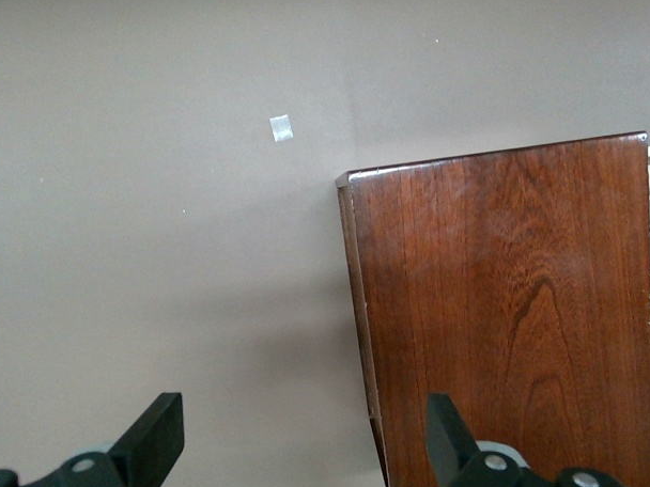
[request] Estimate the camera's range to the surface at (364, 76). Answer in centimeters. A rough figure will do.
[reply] 53 cm
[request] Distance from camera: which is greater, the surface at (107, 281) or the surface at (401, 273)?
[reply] the surface at (107, 281)
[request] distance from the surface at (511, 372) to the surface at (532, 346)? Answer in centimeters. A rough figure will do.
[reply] 3 cm
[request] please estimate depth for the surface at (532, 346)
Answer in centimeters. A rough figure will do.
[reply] 36 cm
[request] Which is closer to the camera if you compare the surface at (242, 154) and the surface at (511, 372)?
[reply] the surface at (511, 372)
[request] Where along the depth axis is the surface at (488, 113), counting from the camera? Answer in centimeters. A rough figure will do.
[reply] 54 cm
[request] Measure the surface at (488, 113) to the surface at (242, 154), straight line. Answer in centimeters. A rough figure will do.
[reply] 33 cm
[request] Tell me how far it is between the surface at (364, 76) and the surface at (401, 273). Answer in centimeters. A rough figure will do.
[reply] 30 cm
